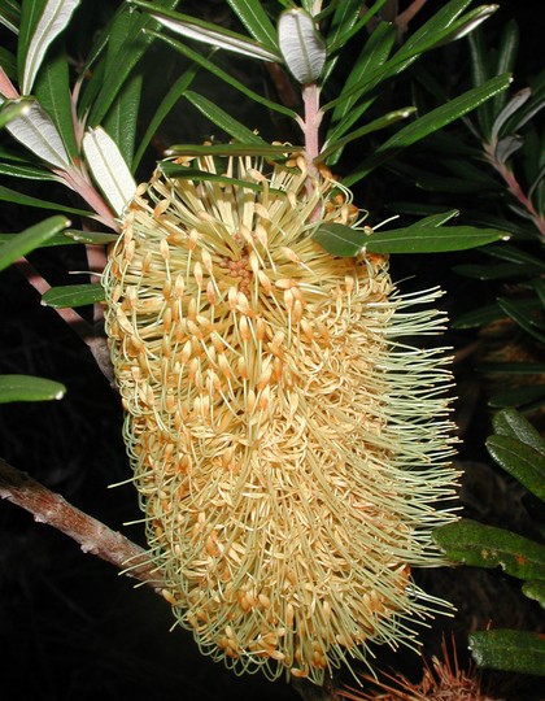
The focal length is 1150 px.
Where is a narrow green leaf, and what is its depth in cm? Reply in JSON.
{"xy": [430, 125], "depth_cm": 24.6}
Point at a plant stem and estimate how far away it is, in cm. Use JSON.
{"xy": [312, 123], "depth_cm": 25.4}
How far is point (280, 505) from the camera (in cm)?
26.0
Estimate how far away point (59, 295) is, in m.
0.25
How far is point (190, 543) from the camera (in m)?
0.26
